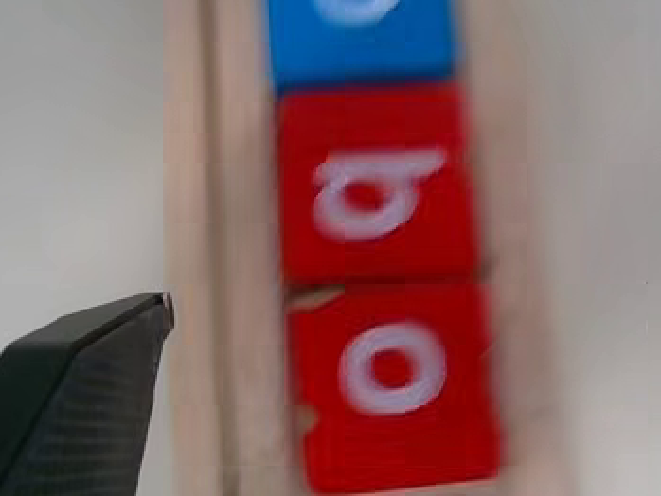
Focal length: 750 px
Tell me the distance from the viewpoint to point <266, 320>. Answer in a sentence.

It's about 11.6 cm away.

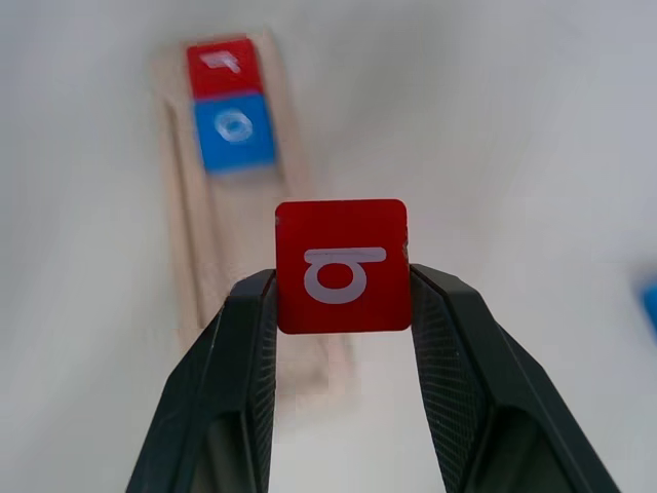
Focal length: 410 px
Tell me the distance from the viewpoint to point <332, 370>. Answer in a sentence.

It's about 15.7 cm away.

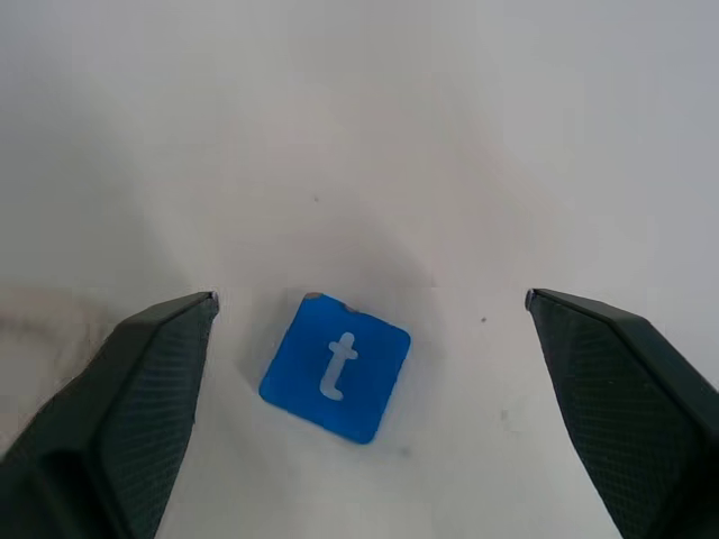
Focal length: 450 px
Tell me the distance from the viewpoint to point <287, 399>. Answer in a sentence.

It's about 11.2 cm away.

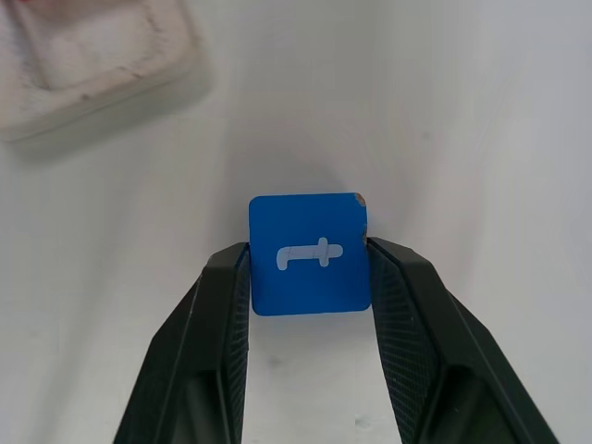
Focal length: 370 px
Tell me the distance from the viewpoint to point <396, 278>. Answer in a sentence.

It's about 7.5 cm away.

